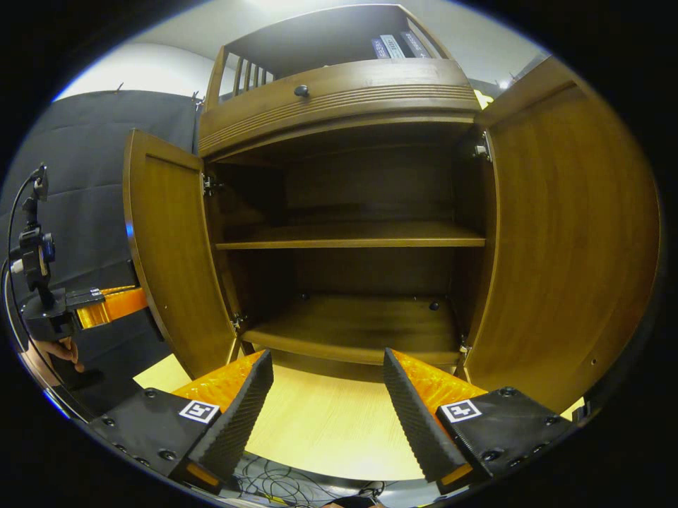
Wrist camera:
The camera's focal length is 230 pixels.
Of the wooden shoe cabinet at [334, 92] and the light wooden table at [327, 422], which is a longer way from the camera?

light wooden table

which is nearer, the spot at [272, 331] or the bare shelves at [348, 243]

bare shelves at [348, 243]

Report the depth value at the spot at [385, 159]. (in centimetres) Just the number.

56.2

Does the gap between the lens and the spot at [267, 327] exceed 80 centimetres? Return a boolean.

false

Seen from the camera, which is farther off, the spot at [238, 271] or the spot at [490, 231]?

spot at [238, 271]

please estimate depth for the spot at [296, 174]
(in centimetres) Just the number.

65.7

